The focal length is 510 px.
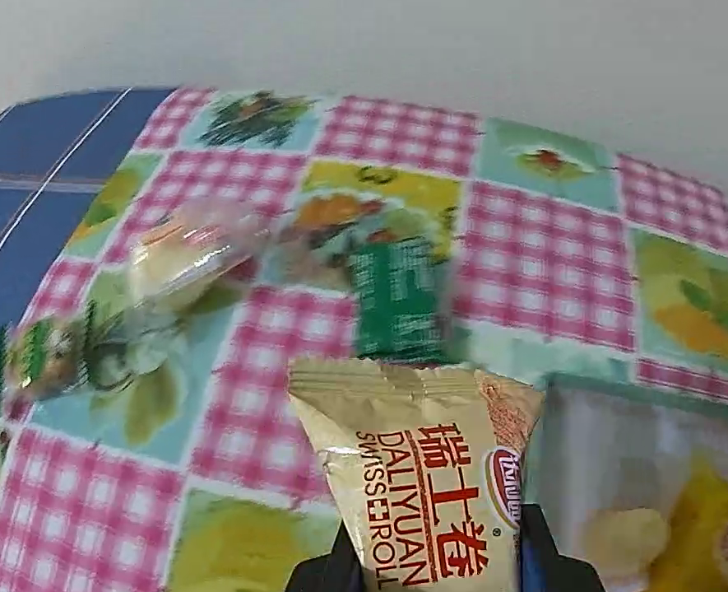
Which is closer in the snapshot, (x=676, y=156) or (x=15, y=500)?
(x=15, y=500)

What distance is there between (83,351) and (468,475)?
0.268 m

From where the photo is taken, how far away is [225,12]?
411 mm

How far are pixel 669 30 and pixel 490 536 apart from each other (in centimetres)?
42.6

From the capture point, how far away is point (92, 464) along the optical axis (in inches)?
9.57

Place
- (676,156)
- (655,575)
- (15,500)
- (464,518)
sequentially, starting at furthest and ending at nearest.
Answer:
(676,156) > (15,500) > (655,575) > (464,518)

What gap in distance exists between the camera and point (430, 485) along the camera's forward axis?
0.312 ft

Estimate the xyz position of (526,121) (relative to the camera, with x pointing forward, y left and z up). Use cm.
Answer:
(42.0, -13.8, 16.1)

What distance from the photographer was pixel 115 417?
0.856 feet

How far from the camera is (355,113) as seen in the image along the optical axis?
0.415 meters

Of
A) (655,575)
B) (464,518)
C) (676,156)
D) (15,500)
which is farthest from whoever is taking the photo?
(676,156)

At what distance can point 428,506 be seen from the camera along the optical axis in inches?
3.67

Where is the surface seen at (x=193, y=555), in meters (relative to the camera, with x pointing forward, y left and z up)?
(0.217, 0.089, -0.123)

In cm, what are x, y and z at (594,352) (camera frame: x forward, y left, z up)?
(28.5, -14.0, -3.2)

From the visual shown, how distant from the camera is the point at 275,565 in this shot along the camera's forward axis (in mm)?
215

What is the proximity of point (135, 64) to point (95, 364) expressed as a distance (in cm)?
35.1

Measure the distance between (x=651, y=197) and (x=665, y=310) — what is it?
0.401 feet

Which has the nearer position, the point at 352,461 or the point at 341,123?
the point at 352,461

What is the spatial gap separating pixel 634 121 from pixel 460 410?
400 mm

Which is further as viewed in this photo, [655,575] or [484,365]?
[484,365]

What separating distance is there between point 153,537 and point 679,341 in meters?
0.340

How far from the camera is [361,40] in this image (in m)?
0.406

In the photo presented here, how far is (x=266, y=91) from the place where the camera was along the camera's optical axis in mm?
440
